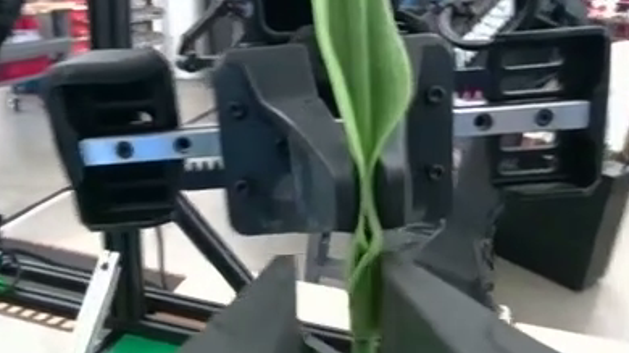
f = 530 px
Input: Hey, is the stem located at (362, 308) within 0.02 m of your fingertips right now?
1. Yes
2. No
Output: 1. Yes
